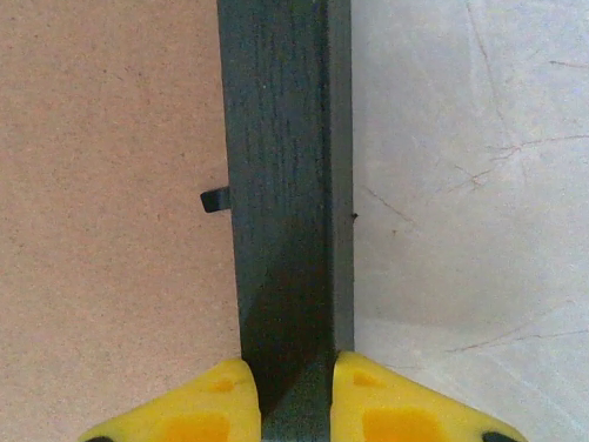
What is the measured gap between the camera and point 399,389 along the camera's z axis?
7.7 centimetres

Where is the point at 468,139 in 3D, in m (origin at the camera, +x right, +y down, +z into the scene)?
(0.035, -0.016, 0.093)

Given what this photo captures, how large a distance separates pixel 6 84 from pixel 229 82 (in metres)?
0.076

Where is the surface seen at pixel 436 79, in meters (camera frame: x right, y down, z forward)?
(0.028, -0.028, 0.092)

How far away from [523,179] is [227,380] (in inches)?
2.70

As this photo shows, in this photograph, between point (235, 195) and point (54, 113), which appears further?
point (54, 113)

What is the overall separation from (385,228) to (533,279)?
32 mm

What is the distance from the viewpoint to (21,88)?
118 millimetres

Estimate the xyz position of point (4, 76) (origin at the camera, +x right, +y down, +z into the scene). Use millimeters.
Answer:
(-77, -38, 118)

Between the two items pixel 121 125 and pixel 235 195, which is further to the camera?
pixel 121 125

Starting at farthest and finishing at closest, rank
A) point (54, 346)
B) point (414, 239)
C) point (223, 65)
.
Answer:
point (54, 346)
point (414, 239)
point (223, 65)

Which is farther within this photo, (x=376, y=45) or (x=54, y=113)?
(x=54, y=113)

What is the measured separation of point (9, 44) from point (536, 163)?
0.128 metres

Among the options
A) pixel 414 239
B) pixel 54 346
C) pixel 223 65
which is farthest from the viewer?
pixel 54 346

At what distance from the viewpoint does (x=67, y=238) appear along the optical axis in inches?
4.96

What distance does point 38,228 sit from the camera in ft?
0.419

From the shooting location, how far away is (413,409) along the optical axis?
0.235 ft

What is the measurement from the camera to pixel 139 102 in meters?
0.110

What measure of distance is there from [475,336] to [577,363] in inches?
0.81

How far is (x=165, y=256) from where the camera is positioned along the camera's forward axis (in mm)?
119

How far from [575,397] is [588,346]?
0.040ft

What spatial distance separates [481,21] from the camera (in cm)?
8.7

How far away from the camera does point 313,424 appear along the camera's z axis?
8.9cm
